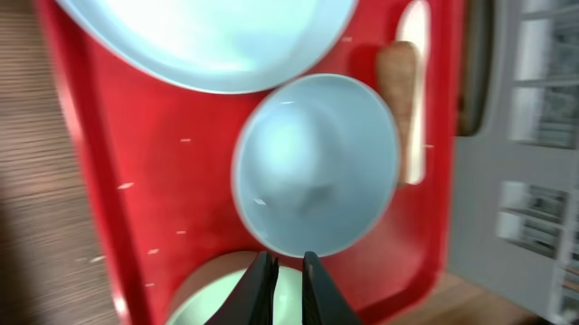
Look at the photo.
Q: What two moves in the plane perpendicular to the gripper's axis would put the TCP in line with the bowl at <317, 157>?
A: Right 0.022 m / down 0.025 m
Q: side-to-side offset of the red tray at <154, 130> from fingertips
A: Left 0.084 m
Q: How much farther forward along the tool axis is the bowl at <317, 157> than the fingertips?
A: 0.139 m
